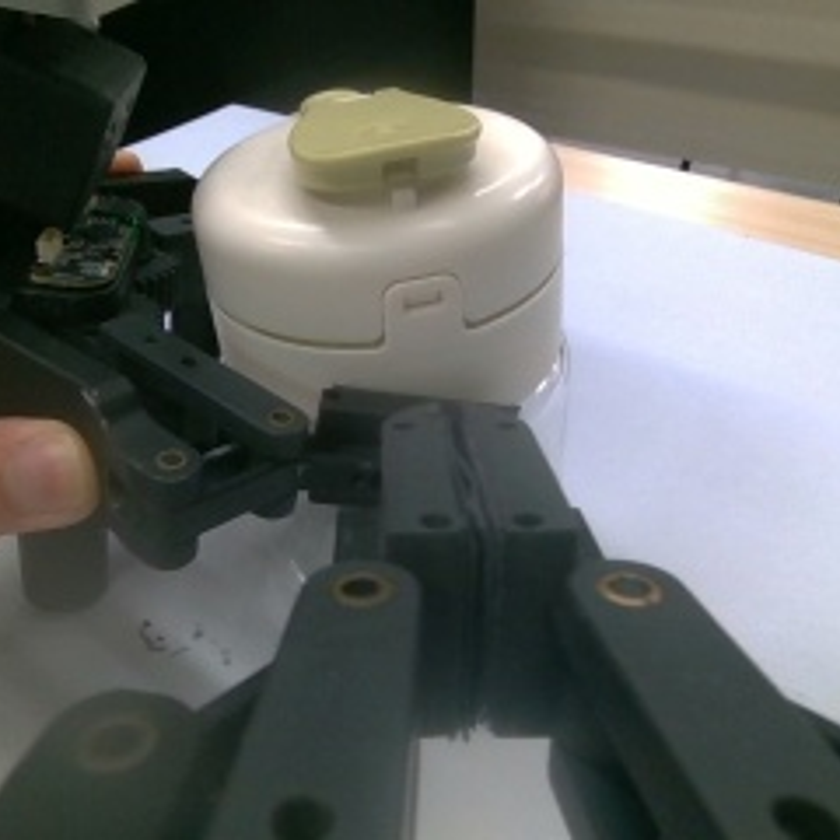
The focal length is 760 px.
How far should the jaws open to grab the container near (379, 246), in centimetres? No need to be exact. Around 7 cm across.
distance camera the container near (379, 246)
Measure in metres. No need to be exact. It's about 0.13 m away.
